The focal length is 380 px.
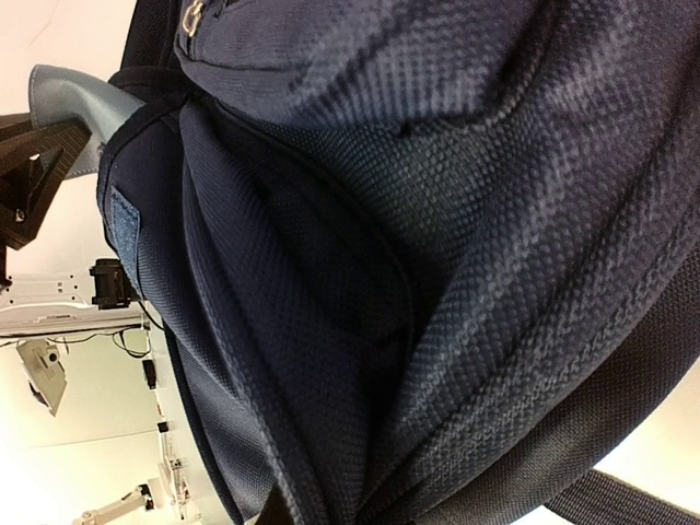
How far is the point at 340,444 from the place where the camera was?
69 millimetres

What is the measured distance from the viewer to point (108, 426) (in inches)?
62.80

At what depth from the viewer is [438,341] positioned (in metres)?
0.068

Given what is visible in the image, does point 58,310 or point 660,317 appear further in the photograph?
point 58,310

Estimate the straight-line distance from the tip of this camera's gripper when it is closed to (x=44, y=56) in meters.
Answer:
0.757

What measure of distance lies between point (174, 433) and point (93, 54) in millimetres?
835

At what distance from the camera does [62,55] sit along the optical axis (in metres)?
0.467

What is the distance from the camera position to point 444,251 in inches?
2.97

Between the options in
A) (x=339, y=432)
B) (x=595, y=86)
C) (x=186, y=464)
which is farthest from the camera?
(x=186, y=464)

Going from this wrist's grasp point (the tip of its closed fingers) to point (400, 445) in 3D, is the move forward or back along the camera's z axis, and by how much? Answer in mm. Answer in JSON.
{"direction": "back", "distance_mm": 22}

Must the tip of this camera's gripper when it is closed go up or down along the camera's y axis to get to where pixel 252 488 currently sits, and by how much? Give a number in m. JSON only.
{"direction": "down", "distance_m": 0.033}

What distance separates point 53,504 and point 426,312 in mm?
2607

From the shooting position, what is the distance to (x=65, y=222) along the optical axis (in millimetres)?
642

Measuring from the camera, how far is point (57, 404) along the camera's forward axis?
29.97 inches

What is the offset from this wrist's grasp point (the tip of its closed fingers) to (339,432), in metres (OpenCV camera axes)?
(-0.003, -0.018, -0.024)

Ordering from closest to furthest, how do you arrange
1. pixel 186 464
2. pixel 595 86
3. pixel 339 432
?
1. pixel 595 86
2. pixel 339 432
3. pixel 186 464

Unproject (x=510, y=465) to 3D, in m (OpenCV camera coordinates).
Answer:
(0.045, 0.054, 0.085)

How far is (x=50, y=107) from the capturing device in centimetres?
14.4

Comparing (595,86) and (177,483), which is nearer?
(595,86)

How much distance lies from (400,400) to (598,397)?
5.2cm

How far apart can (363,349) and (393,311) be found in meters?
0.011

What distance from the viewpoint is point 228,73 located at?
3.75 inches

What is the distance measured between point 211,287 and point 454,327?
0.053m

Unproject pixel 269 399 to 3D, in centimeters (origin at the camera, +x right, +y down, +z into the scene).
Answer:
(-1.4, 2.7, 6.9)

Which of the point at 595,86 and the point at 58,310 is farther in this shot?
the point at 58,310

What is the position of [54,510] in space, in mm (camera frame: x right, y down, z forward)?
(-1717, 1471, 1444)
